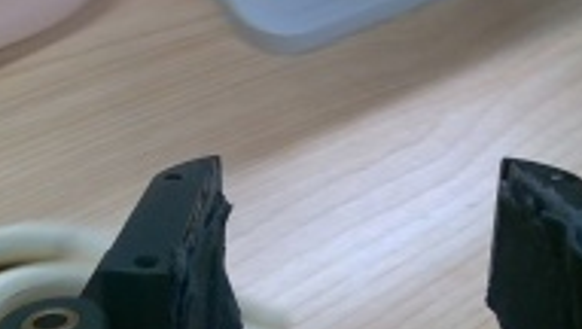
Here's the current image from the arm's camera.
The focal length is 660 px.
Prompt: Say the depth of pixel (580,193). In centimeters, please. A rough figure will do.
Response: Measured from the camera, pixel (580,193) is 9 cm away.

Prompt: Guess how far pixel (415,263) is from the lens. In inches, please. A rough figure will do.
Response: Pixel (415,263) appears at a camera distance of 9 in.

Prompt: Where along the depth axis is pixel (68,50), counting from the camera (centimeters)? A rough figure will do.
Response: Seen from the camera, pixel (68,50) lies at a depth of 25 cm.

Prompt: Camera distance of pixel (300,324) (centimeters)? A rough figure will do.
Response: Measured from the camera, pixel (300,324) is 21 cm away.

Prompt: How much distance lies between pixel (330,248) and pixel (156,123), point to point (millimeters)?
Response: Going straight from pixel (330,248) to pixel (156,123) covers 78 mm.

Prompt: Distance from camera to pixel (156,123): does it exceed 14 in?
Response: No

